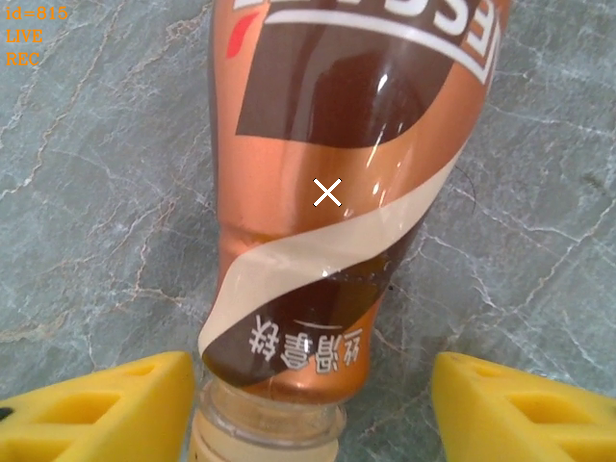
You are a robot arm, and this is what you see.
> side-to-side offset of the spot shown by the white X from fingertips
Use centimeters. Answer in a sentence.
Centering the tool tip on the spot shown by the white X calls for a sideways translation of 0.2 centimeters right.
